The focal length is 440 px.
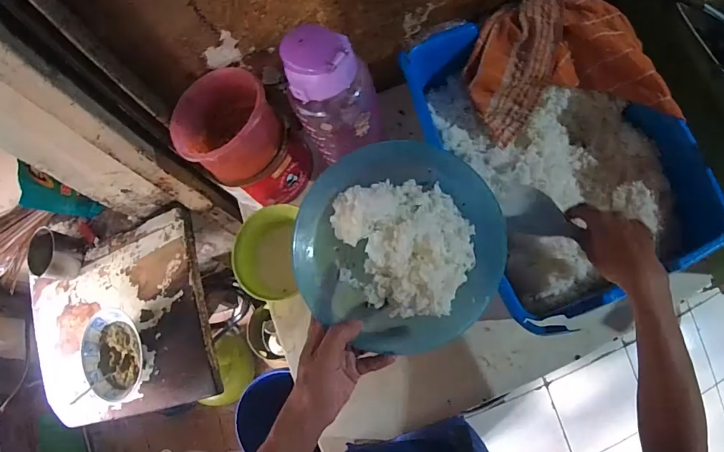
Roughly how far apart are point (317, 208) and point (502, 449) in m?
1.088

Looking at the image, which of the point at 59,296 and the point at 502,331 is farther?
the point at 59,296

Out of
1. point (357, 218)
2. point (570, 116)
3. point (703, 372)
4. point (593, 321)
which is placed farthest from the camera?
point (703, 372)

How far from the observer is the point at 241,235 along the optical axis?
0.673m

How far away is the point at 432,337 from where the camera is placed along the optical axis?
1.468 ft

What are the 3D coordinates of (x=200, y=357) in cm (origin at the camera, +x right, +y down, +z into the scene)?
(-28.4, 22.1, 70.2)

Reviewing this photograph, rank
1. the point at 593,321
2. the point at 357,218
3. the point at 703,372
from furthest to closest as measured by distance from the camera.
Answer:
the point at 703,372 → the point at 593,321 → the point at 357,218

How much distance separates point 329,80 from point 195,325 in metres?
0.478

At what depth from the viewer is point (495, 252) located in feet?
1.424

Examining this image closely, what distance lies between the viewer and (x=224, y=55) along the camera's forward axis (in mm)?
584

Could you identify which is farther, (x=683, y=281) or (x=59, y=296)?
(x=683, y=281)

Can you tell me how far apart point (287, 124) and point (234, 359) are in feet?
3.091

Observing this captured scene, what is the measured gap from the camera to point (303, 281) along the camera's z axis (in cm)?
45.9

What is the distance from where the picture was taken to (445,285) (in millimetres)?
441

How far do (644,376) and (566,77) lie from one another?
448 millimetres

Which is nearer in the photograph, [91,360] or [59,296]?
[91,360]

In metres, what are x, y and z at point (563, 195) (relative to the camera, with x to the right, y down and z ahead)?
(0.292, -0.048, 0.595)

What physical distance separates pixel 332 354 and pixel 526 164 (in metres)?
0.386

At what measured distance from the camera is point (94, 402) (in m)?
0.768

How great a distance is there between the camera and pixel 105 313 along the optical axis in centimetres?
73.2

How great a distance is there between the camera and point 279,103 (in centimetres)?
66.7

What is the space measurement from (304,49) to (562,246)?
1.404 feet

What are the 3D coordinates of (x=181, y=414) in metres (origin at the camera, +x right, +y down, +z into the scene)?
(-0.735, 0.728, 1.525)
